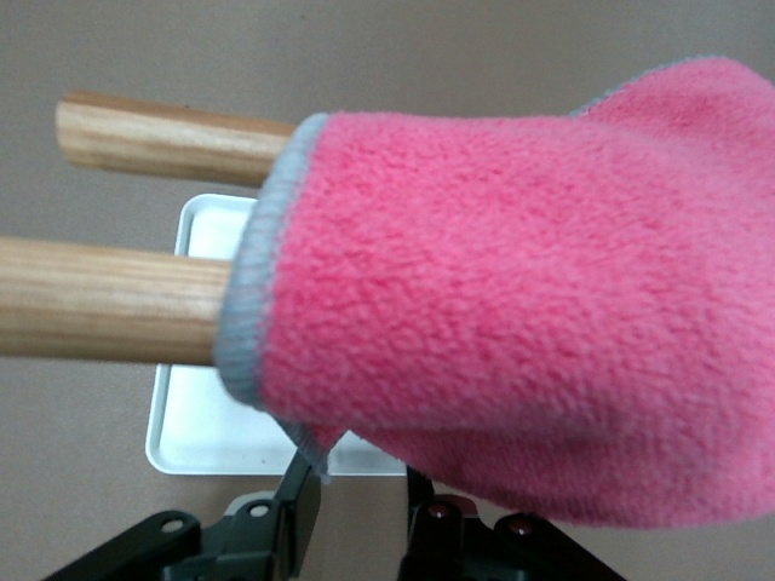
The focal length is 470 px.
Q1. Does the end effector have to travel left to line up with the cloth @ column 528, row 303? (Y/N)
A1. N

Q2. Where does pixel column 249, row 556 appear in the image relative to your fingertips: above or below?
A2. below

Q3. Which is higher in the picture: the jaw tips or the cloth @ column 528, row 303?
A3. the cloth @ column 528, row 303

